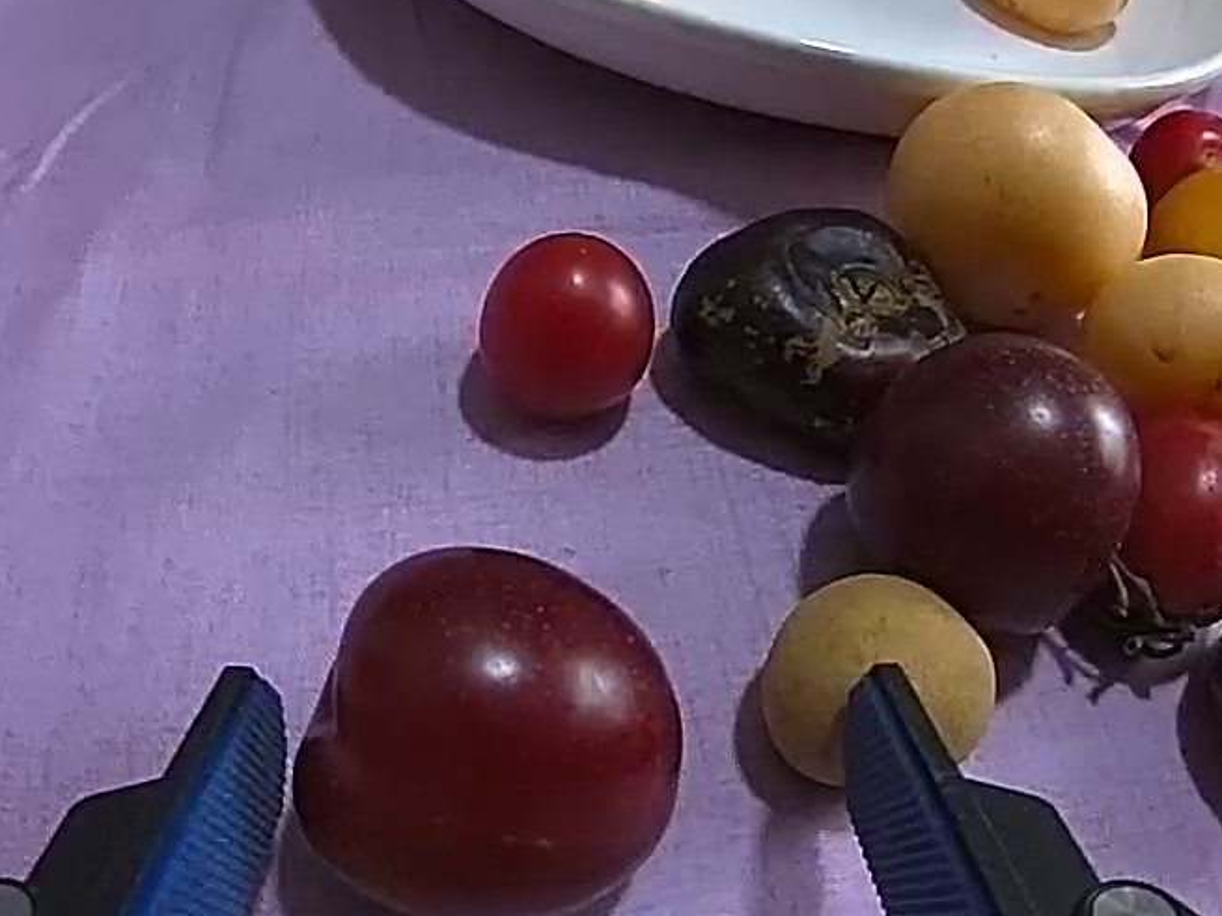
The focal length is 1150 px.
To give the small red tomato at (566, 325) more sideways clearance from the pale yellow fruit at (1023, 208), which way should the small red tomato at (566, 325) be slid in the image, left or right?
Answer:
left
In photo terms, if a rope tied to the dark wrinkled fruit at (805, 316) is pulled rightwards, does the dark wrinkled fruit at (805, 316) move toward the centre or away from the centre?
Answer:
away from the centre
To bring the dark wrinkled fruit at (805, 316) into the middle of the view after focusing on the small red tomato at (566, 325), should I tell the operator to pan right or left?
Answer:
right
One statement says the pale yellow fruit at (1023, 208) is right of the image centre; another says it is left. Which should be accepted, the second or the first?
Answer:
the first
